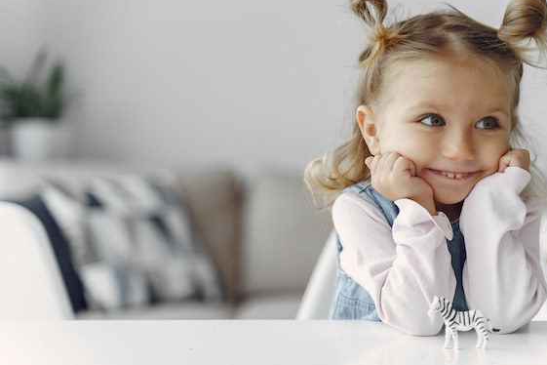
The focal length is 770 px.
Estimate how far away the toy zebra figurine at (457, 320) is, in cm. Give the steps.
Edges: (434, 296), (484, 349)
Actual span ~ 6.3 cm
Span in pixels = sqrt((484 - 434)**2 + (349 - 296)**2) = 73 px
Distance from the camera = focal length * actual span / span in pixels = 770 * 6.3 / 73 = 66.5 cm
